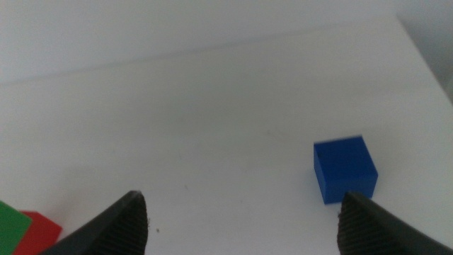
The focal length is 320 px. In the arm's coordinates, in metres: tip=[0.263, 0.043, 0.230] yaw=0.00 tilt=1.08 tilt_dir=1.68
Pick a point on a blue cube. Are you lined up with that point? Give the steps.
Blue cube: at (344, 168)
Spot straight below the gripper: below the picture
Offset right in the picture ≈ 0.075 m
Offset up in the picture ≈ 0.125 m
Picture right, in the arm's axes = (cos(yaw), sin(yaw)) = (cos(0.00), sin(0.00)) = (1.000, 0.000)
Picture up, in the arm's axes = (-sin(yaw), cos(yaw)) = (0.000, 1.000)
Move = offset right × picture right + offset up × picture up = 0.075 × (1.000, 0.000) + 0.125 × (0.000, 1.000) = (0.075, 0.125) m
New position = tip + move = (0.263, 0.043) + (0.075, 0.125) = (0.338, 0.168) m
Length of the move = √(0.075² + 0.125²) = 0.146 m
Lined up (within 0.02 m)? 0.146 ≥ 0.02, so no
